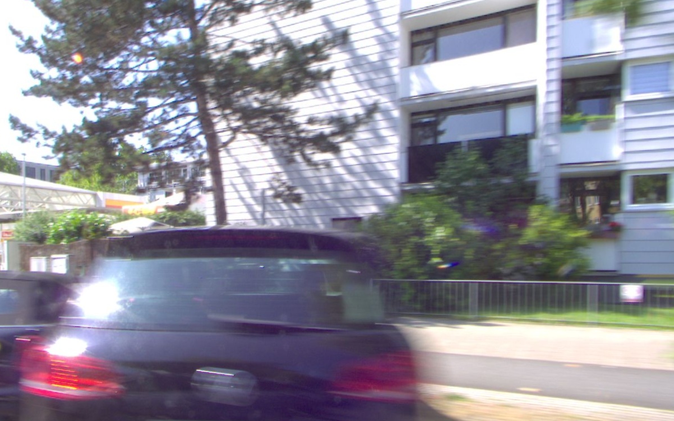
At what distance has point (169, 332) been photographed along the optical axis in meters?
2.73

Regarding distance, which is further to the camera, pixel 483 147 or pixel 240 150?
pixel 240 150

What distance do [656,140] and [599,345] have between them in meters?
7.70

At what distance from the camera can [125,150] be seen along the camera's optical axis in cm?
1613

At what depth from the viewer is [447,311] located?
1246cm

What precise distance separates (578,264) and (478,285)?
6.89 feet

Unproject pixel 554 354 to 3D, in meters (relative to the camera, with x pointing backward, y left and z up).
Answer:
(-8.28, -3.11, -2.02)

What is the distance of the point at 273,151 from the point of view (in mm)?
20595

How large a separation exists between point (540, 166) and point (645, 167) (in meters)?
2.61

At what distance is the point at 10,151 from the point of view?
6318 centimetres

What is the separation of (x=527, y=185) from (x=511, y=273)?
2284 mm

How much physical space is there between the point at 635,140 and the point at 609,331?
631 cm

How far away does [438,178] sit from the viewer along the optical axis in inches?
710

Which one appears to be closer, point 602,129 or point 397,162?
point 602,129

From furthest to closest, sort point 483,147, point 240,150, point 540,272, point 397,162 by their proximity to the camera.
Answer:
point 240,150, point 397,162, point 483,147, point 540,272

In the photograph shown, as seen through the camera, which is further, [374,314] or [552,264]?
[552,264]

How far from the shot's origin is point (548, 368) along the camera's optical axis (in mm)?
7427

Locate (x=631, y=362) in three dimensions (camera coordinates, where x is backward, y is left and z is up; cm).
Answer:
(-780, -391, -198)

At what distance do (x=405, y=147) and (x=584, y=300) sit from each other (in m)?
7.34

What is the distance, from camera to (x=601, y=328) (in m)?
10.7

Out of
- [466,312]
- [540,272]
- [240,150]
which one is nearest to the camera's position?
[466,312]

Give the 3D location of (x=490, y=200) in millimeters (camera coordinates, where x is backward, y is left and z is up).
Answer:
(-15031, -3935, 200)

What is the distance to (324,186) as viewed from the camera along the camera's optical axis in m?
19.6
